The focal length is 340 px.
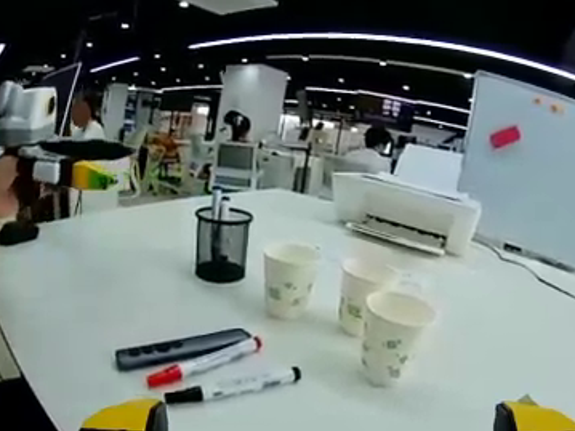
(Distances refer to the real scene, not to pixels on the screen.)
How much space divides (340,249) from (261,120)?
480.9cm

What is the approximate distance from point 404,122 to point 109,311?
334.0 cm

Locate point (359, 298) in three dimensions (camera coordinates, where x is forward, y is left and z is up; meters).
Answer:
(0.381, -0.085, -0.098)

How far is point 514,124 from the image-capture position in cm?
96.2

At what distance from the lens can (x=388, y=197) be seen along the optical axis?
2.943 ft

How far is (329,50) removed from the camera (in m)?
4.865

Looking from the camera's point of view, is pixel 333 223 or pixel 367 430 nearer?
pixel 367 430

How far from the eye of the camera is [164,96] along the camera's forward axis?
5287 mm

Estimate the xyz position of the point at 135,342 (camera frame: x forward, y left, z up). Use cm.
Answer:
(32.4, 17.2, -13.2)

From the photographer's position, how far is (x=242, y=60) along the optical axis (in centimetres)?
527.4

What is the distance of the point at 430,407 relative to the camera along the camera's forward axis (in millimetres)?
269

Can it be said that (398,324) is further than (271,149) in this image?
No

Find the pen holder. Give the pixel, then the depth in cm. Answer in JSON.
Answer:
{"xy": [223, 244], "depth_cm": 48.4}

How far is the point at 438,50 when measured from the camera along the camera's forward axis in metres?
4.266

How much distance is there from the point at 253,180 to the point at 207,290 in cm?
304.4

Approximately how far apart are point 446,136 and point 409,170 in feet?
13.783

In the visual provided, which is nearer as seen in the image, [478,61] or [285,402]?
[285,402]

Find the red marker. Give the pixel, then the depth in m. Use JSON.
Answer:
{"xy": [204, 362], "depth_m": 0.298}

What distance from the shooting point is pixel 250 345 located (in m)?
0.338
